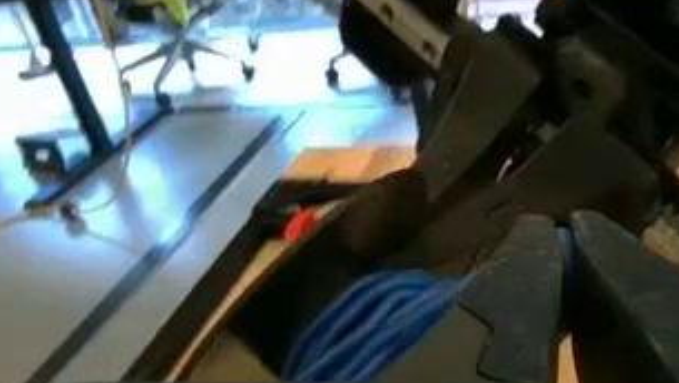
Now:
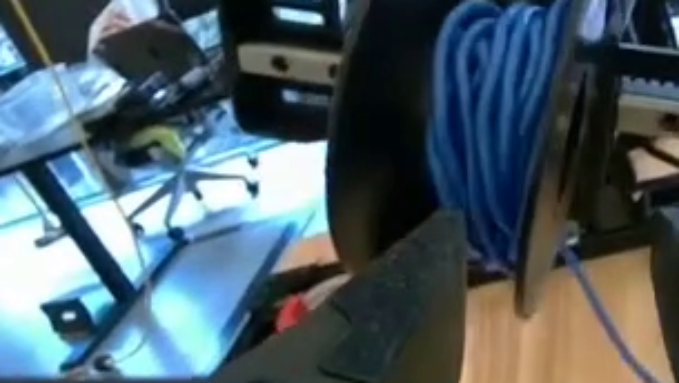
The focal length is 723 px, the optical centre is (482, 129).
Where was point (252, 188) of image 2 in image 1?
[247, 71]
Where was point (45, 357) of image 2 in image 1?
[11, 190]
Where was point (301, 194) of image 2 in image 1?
[294, 91]
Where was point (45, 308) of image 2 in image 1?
[20, 142]
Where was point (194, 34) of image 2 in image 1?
out of view
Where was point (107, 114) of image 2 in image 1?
out of view
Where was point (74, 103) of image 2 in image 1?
out of view
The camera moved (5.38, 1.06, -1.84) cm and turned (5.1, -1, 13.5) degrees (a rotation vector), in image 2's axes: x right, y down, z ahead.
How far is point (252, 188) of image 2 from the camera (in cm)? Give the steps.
Match in image 1: (247, 71)
Lens distortion: small
Without the rotation = (247, 71) rotated by (-5.1, 1, -13.5) degrees = (261, 190)
Shift in x = 261 − 252 = 9 px, too small to triangulate
Depth by eye ≈ 356.3 cm
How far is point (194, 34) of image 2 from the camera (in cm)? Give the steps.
Match in image 1: out of view, so can't triangulate
Depth by eye ≈ 232.1 cm
